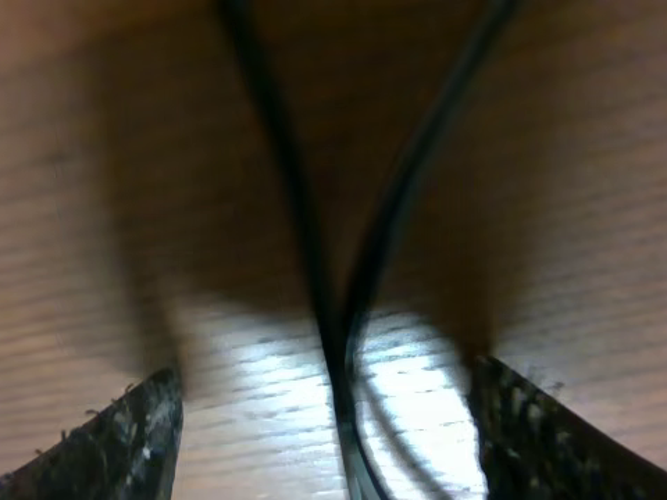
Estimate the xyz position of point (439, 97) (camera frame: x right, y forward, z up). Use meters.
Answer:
(0.018, 0.077, 0.026)

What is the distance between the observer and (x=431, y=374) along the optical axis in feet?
0.32

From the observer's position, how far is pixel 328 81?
0.08 m

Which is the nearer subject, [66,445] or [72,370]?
[66,445]

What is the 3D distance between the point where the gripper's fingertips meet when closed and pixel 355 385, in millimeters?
10

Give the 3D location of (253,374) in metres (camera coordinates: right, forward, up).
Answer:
(-0.017, 0.097, -0.027)

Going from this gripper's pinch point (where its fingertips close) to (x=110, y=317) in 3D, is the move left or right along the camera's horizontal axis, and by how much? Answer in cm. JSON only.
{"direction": "left", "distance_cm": 4.3}

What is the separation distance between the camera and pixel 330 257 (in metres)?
0.09

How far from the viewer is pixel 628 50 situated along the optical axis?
0.242 ft

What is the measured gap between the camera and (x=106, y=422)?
7.3 centimetres

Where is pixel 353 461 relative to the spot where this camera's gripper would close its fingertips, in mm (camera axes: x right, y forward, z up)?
(8, 11, -15)

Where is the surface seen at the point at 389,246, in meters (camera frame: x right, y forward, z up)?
(0.011, 0.086, 0.001)

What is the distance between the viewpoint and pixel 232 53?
0.244 feet

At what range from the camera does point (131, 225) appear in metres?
0.09

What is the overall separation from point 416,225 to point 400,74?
0.03 meters

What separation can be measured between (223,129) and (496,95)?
0.155ft

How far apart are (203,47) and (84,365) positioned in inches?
2.84

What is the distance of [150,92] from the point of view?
0.08 metres

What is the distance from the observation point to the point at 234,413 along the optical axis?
10.1cm

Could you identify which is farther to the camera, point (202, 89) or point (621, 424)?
point (621, 424)

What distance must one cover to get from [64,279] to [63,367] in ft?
0.07

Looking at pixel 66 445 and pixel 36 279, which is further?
pixel 36 279

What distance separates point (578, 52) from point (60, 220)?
0.10 meters
